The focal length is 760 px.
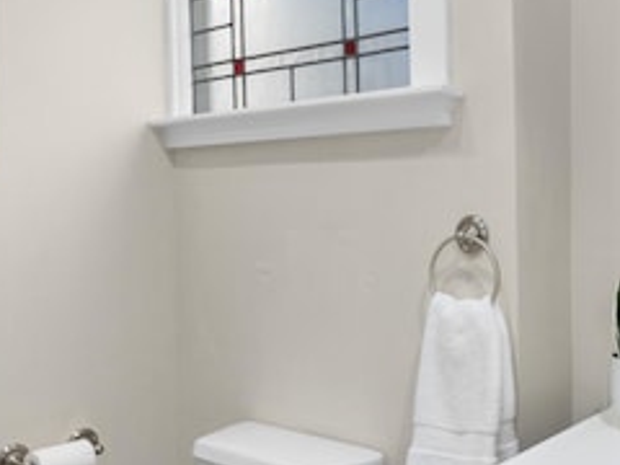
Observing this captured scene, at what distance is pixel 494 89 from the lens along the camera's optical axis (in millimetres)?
1392

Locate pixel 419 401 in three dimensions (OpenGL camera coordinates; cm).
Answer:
(21, -32, -142)

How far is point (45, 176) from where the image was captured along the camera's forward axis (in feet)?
6.18

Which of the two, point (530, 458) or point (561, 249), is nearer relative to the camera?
point (530, 458)

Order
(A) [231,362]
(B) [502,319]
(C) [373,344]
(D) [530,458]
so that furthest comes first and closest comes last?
(A) [231,362] > (C) [373,344] > (B) [502,319] > (D) [530,458]

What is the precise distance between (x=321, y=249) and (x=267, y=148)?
0.95 ft

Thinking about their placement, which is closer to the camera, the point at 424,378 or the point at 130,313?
the point at 424,378

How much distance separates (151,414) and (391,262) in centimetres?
85

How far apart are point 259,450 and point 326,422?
167 millimetres

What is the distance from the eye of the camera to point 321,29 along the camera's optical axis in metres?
1.79

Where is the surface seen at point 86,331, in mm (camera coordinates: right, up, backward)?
(-509, -238, -1954)

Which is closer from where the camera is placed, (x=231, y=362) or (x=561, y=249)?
(x=561, y=249)

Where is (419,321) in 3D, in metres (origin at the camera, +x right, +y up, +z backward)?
(0.23, -0.18, -1.54)

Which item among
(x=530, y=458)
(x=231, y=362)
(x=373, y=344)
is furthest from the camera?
(x=231, y=362)

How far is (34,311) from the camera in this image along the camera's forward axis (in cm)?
187

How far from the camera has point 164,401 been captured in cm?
211

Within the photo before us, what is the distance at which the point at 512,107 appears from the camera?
1.37 metres

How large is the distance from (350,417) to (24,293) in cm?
78

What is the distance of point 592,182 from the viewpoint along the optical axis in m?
1.48

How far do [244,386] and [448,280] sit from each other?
2.21 ft

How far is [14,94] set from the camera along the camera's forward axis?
184cm

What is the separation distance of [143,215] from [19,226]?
1.01 ft

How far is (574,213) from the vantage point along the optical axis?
1.51 metres
